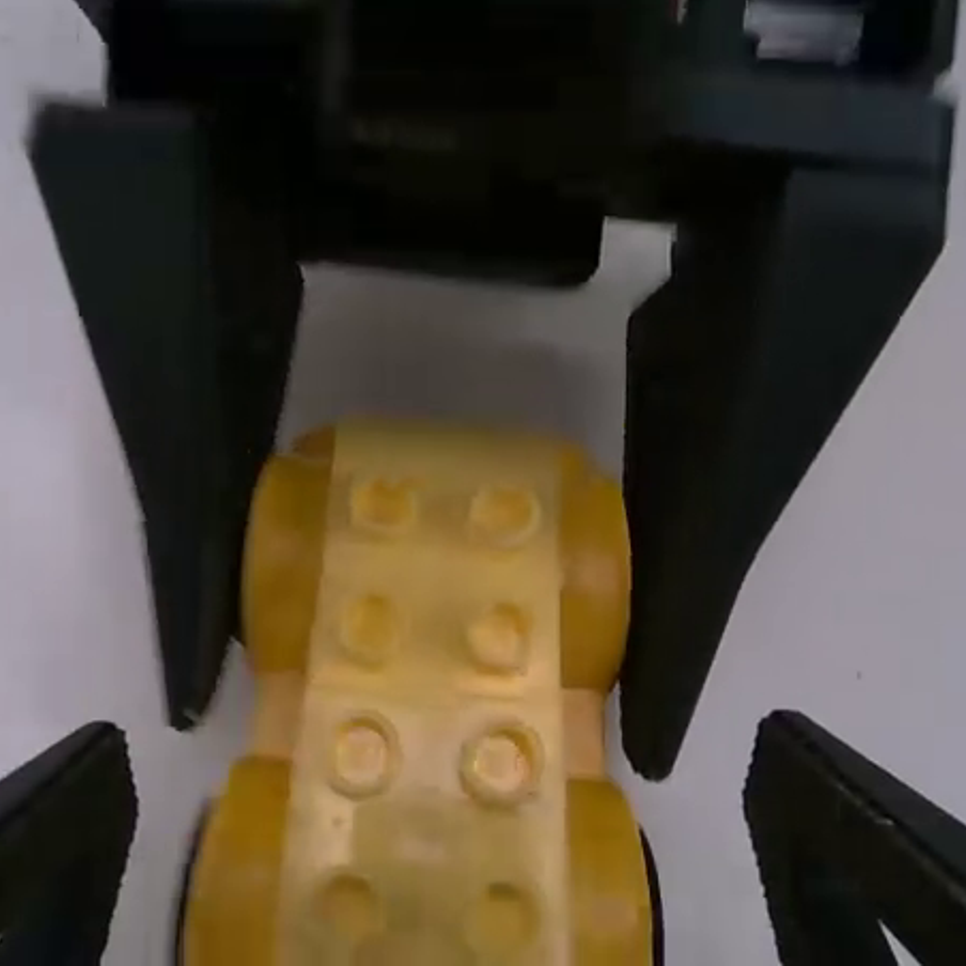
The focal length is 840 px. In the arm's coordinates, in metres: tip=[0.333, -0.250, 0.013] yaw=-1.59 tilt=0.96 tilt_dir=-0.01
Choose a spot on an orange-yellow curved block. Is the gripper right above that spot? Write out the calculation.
Orange-yellow curved block: pixel (417, 811)
Spot straight below the gripper: (444, 773)
Gap right in the image: about -0.003 m
Gap up in the image: about -0.004 m
Image right, in the arm's axes = (cos(yaw), sin(yaw)) = (cos(-1.59), sin(-1.59)) = (-0.019, -1.000)
Image up, in the arm's axes = (-sin(yaw), cos(yaw)) = (1.000, -0.019)
Move = gap right * image right + gap up * image up = -0.003 * (-0.019, -1.000) + (-0.004) * (1.000, -0.019) = (-0.004, 0.003) m
Goal = tip + move = (0.333, -0.250) + (-0.004, 0.003) = (0.329, -0.247) m
Length of the move = sqrt((-0.004)^2 + 0.003^2) = 0.005 m
Lined up (within 0.02 m)? 0.005 < 0.02, so yes
